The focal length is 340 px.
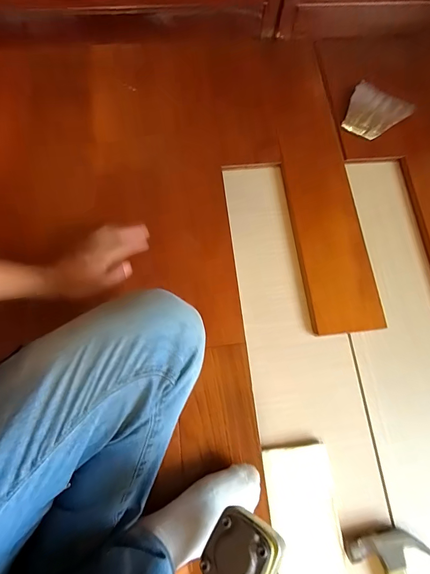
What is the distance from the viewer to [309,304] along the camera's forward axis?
602 millimetres

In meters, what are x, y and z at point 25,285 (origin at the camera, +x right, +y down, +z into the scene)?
(-0.256, -0.002, 0.456)

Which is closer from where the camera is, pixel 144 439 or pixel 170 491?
pixel 144 439

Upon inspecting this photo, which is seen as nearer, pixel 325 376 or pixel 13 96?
pixel 325 376

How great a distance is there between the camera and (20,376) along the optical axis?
359 mm

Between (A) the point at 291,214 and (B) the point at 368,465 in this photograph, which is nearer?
(B) the point at 368,465

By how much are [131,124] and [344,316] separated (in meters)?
0.55

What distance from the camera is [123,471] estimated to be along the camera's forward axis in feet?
1.26

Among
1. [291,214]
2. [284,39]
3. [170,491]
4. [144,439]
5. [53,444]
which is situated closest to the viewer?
[53,444]

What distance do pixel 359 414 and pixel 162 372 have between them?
0.37 meters

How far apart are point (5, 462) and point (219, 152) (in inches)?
23.16

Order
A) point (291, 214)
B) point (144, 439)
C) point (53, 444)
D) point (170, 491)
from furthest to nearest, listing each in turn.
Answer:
point (291, 214) > point (170, 491) > point (144, 439) > point (53, 444)

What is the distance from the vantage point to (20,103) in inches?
27.37

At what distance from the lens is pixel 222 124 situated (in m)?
0.67

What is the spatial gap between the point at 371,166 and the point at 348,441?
525mm

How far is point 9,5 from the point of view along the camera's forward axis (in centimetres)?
63.2

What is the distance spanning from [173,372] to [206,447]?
20.5 cm

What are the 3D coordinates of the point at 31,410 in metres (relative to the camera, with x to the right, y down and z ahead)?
(-0.179, 0.120, 0.330)

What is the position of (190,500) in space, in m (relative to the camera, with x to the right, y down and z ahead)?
(-0.032, 0.283, 0.448)

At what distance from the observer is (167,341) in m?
0.37

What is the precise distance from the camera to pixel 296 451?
0.52m

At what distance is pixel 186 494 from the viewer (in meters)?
0.46

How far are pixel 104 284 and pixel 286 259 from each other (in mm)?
324
